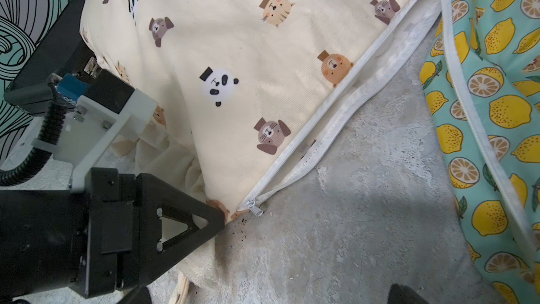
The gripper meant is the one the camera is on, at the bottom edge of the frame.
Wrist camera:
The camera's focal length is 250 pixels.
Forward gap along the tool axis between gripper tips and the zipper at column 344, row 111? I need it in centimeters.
around 17.5 centimeters
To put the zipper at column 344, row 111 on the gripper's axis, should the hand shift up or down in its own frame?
up
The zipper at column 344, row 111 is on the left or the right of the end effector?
right
